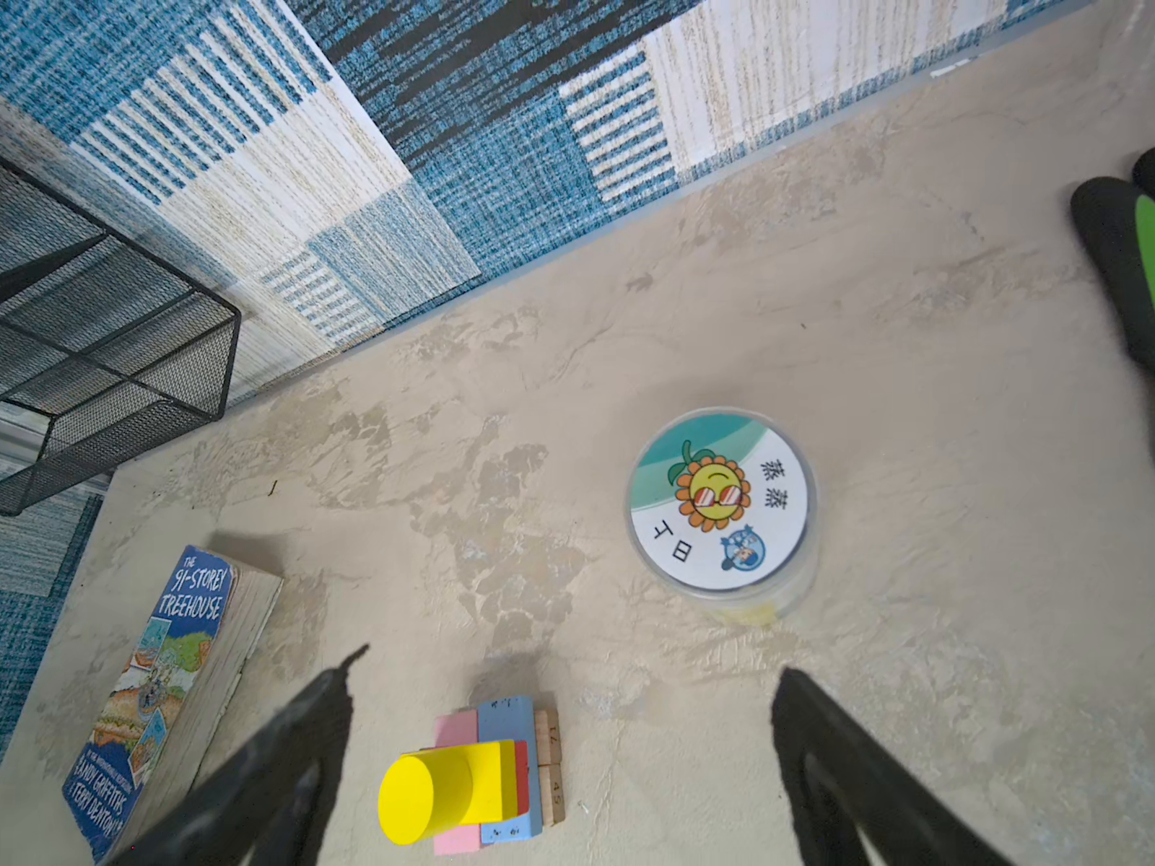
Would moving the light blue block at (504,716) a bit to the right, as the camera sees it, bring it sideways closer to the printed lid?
yes
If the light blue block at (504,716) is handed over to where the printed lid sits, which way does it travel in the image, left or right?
right
